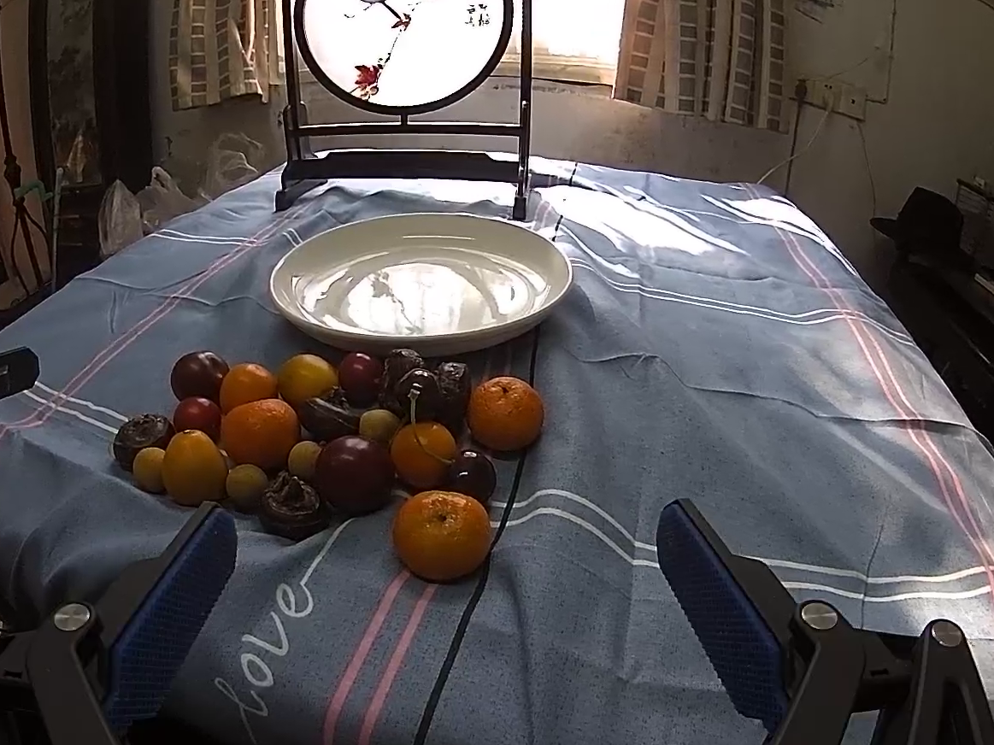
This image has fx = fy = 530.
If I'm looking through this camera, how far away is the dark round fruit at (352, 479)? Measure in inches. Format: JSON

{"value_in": 9.7}

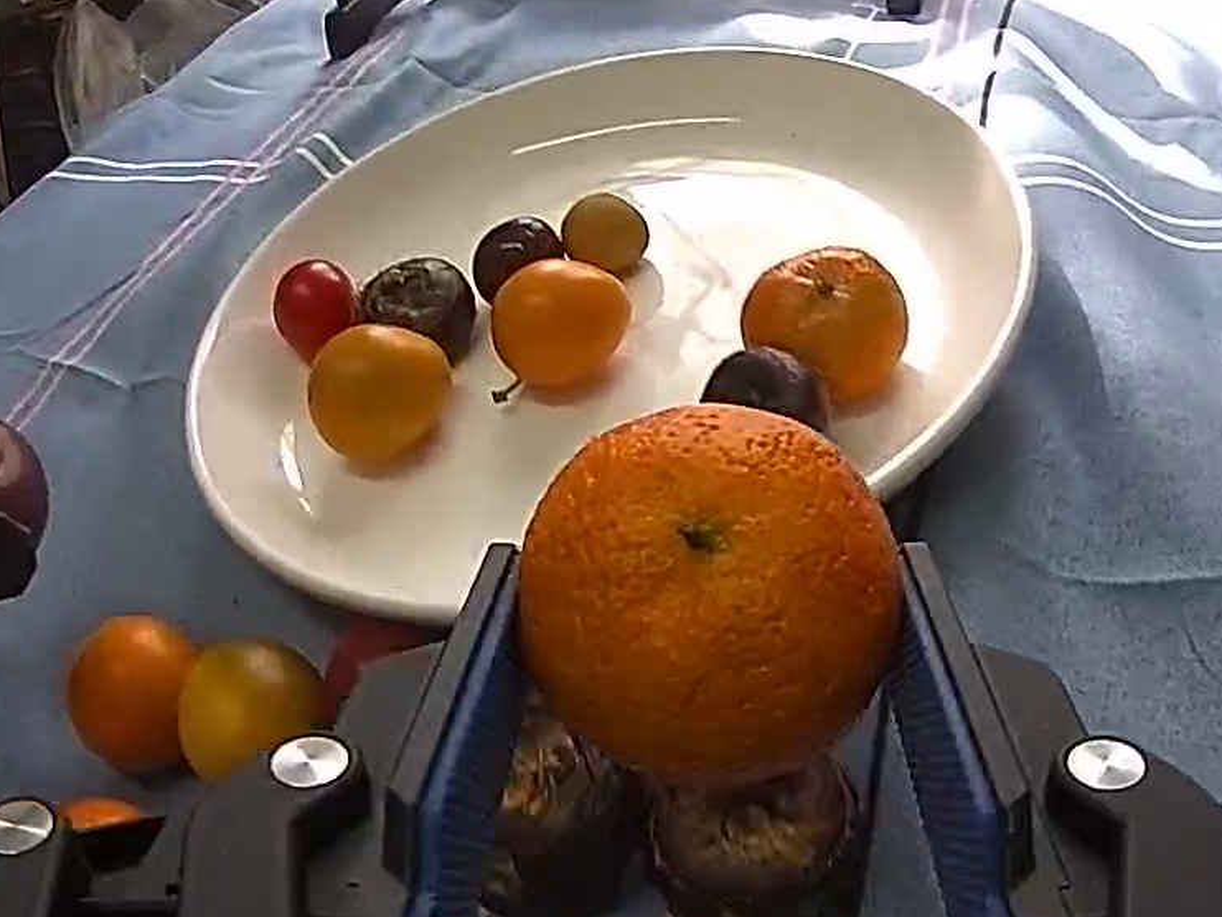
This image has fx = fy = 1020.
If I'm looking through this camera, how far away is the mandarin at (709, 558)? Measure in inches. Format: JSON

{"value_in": 4.3}

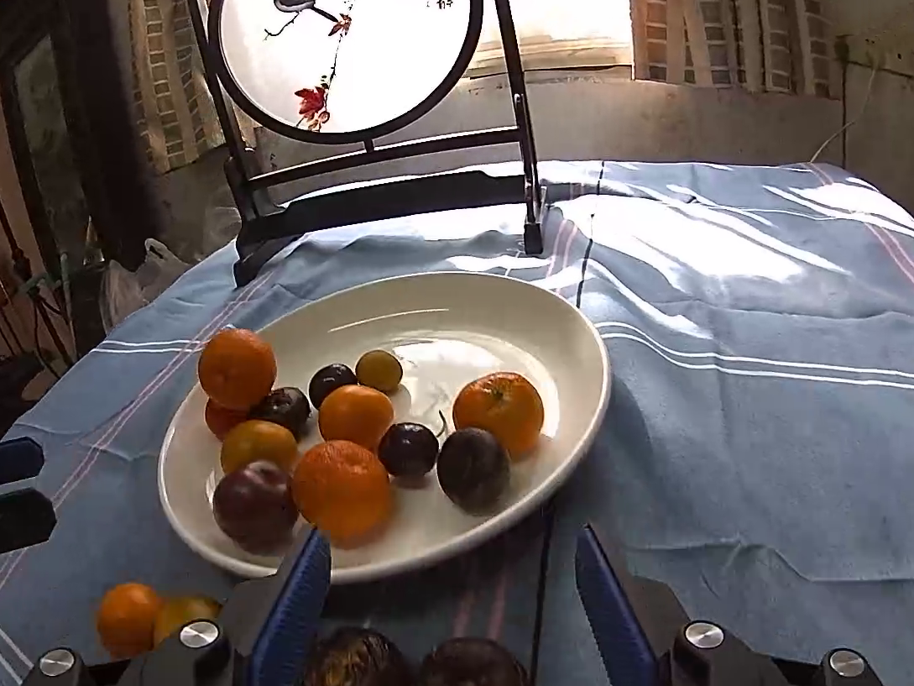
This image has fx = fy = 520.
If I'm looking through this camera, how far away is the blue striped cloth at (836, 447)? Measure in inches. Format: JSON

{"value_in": 8.5}

